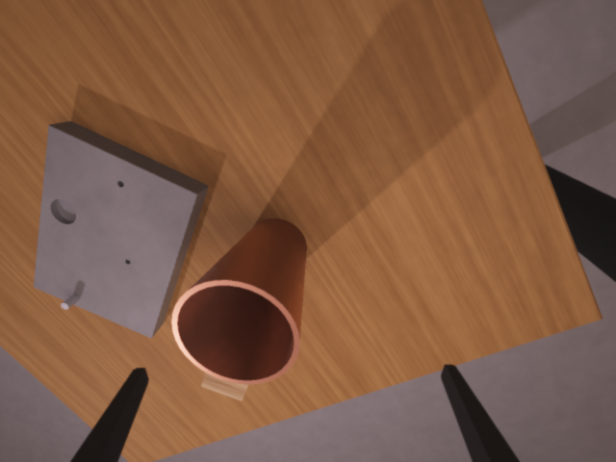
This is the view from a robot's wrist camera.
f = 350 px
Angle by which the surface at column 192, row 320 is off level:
84 degrees
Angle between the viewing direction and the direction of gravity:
26 degrees
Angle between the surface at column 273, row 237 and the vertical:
6 degrees
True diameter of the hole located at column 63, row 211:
2.1 centimeters
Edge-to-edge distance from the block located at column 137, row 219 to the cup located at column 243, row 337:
4.1 centimeters
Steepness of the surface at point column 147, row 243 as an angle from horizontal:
0 degrees
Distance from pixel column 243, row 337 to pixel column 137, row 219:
12.4 centimeters
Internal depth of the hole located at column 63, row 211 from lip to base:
0.6 centimeters
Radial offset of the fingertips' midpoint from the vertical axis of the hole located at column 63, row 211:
20.5 centimeters
